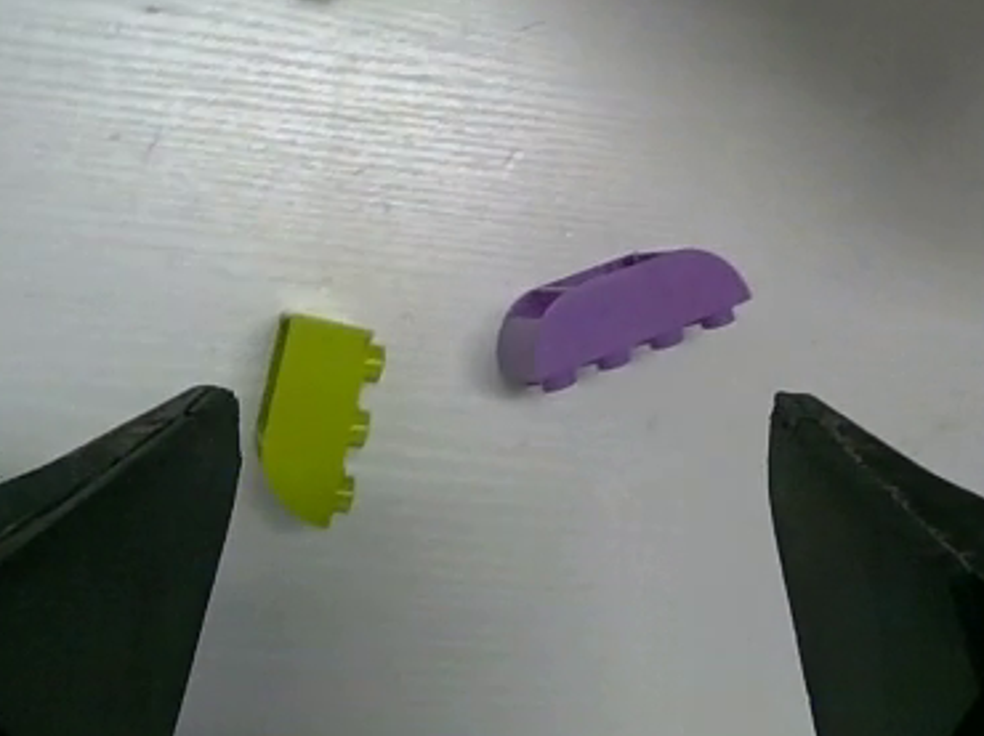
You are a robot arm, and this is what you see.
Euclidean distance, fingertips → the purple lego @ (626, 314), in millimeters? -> about 119 millimeters
